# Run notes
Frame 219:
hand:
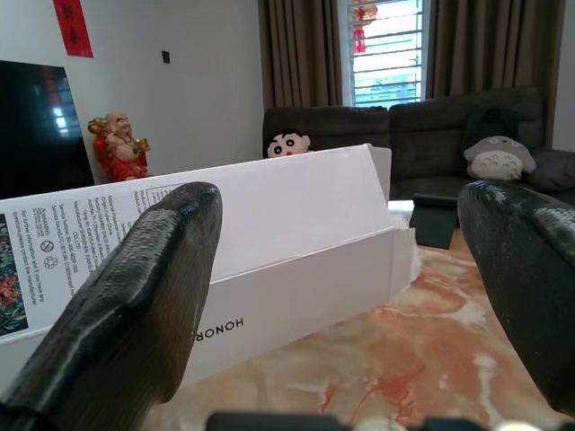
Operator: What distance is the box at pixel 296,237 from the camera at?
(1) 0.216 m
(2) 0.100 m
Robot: 1
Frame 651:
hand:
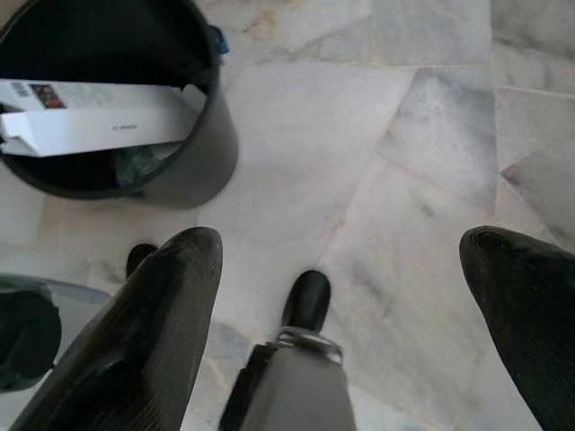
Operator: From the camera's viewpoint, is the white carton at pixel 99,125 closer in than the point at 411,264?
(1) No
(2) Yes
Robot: 2
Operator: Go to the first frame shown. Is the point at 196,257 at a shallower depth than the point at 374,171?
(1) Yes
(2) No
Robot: 1
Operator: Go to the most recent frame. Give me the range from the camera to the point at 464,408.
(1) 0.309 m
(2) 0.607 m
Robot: 2
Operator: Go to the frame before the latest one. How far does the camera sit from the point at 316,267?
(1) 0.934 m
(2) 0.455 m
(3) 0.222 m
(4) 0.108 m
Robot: 3
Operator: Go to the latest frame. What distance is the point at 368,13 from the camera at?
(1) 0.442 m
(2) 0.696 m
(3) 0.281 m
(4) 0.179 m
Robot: 2
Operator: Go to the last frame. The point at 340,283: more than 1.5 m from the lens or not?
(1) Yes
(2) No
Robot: 2
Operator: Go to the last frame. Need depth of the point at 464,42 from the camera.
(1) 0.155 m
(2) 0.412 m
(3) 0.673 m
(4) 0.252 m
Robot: 3
